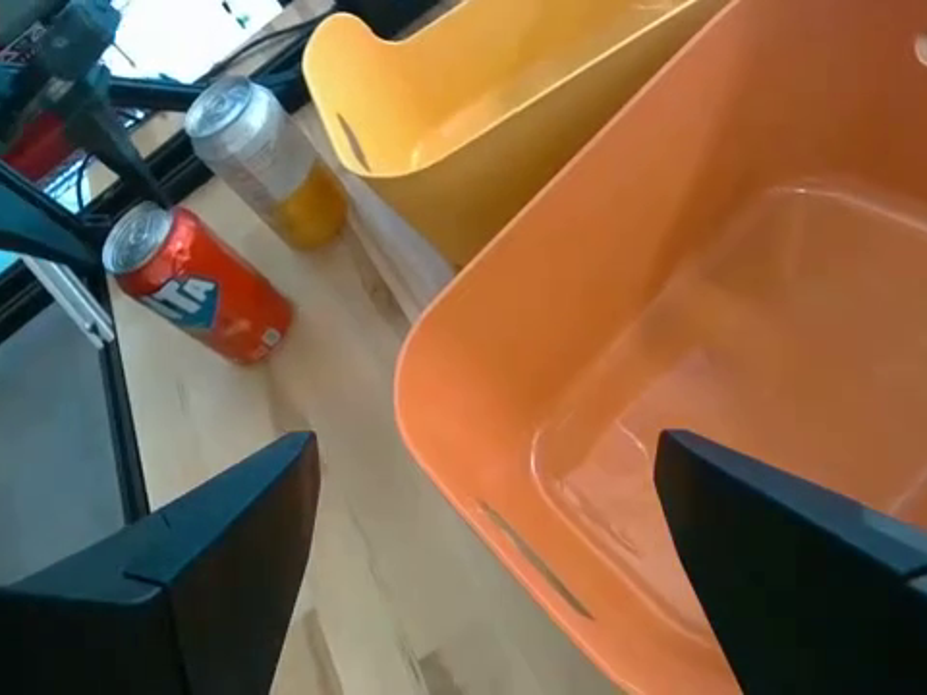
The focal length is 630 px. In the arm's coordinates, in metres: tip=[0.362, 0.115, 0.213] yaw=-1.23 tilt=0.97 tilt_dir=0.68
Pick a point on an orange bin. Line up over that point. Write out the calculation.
Orange bin: at (734, 367)
Spot straight below the gripper: (672, 612)
Offset right in the picture ≈ 0.050 m
Offset up in the picture ≈ 0.113 m
Picture right, in the arm's axes = (cos(yaw), sin(yaw)) = (cos(-1.23), sin(-1.23)) = (0.334, -0.942)
Picture up, in the arm's axes = (-sin(yaw), cos(yaw)) = (0.942, 0.334)
Move = offset right · picture right + offset up · picture up = 0.050 · (0.334, -0.942) + 0.113 · (0.942, 0.334) = (0.123, -0.009) m
Target = tip + move = (0.362, 0.115) + (0.123, -0.009) = (0.485, 0.106) m
Length of the move = √(0.123² + (-0.009)²) = 0.123 m
Lined up already (within 0.02 m)? 0.123 ≥ 0.02, so no
